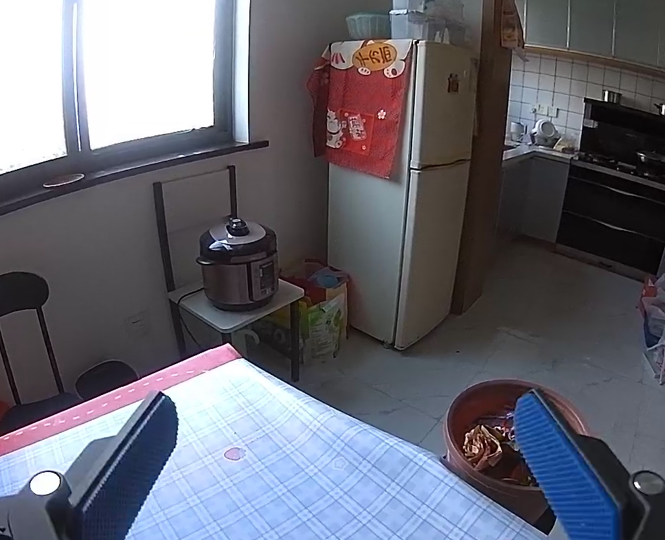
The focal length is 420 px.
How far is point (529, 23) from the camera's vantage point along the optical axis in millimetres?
2849

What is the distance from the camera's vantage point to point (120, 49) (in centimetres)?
127.9

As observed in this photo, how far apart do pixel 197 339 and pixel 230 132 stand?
35.59 inches

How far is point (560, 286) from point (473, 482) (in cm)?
252.5

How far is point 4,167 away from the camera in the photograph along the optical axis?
3.552ft

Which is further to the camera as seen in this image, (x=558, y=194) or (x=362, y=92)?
(x=558, y=194)

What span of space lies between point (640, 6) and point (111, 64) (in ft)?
11.676

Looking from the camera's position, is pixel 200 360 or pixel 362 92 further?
pixel 362 92

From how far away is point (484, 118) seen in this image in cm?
186.8

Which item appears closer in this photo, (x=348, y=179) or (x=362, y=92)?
(x=362, y=92)

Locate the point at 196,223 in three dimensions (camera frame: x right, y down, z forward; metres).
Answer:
(-0.545, -0.187, 1.637)

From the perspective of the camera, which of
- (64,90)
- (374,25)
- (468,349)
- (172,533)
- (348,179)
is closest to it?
(172,533)

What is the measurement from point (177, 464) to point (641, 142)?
375.1cm

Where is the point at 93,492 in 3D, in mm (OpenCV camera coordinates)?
(-49, 45, 68)

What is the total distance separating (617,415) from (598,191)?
77.47 inches

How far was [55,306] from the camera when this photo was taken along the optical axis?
124.2cm

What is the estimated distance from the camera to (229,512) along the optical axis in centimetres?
45.6

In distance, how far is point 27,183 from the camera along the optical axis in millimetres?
1144

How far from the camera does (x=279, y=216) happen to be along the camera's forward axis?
1.971 m

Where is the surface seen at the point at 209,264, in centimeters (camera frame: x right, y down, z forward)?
(-41.7, -1.9, 140.2)

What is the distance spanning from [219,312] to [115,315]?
425mm

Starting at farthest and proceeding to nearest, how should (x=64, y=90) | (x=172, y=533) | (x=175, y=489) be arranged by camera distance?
(x=64, y=90) > (x=175, y=489) > (x=172, y=533)

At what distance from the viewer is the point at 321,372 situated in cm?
185.7
